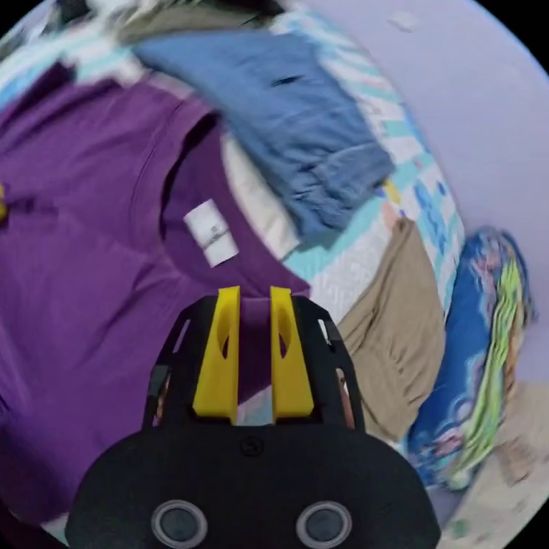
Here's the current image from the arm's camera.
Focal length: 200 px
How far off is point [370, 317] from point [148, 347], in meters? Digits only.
0.267

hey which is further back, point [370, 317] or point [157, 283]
point [370, 317]

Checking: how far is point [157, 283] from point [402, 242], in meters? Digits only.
0.376

